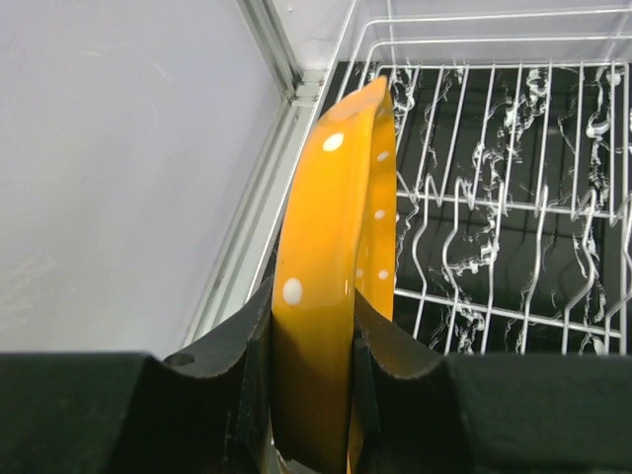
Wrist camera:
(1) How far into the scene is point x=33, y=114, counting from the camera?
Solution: Looks like 0.280 metres.
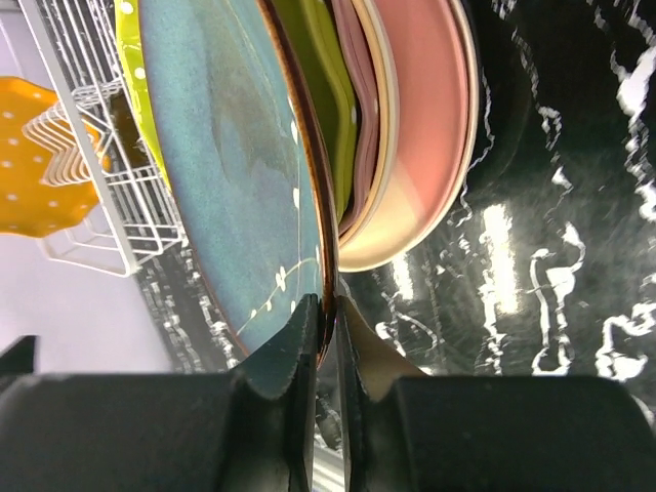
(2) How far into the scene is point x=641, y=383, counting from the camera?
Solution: Looks like 0.232 metres.
